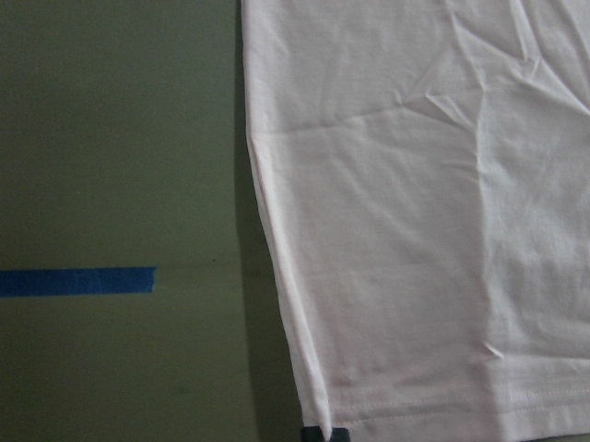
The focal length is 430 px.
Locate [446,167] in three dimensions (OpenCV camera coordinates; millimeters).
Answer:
(67, -25, 190)

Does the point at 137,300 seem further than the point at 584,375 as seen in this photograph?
No

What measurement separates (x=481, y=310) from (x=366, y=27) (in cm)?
13.5

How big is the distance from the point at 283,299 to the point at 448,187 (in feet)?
0.288

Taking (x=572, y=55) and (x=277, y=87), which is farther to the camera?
(x=572, y=55)

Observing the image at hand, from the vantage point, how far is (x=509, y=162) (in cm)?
19.5

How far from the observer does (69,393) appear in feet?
0.536

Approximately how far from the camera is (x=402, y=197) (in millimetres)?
187

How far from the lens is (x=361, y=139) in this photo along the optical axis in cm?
18.5

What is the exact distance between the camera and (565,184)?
19.8cm

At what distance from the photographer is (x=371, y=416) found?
182 mm

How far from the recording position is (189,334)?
17.1 centimetres

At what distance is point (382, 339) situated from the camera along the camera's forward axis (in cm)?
18.3

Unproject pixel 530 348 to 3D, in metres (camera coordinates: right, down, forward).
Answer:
(0.107, 0.057, 0.194)

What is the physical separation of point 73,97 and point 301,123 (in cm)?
9.1

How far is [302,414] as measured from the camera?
173 millimetres

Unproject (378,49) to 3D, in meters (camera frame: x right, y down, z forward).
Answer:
(0.036, -0.076, 0.187)

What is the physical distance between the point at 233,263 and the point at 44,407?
89 millimetres

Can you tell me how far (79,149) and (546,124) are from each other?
0.203 meters

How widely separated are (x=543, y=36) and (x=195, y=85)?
0.161 metres
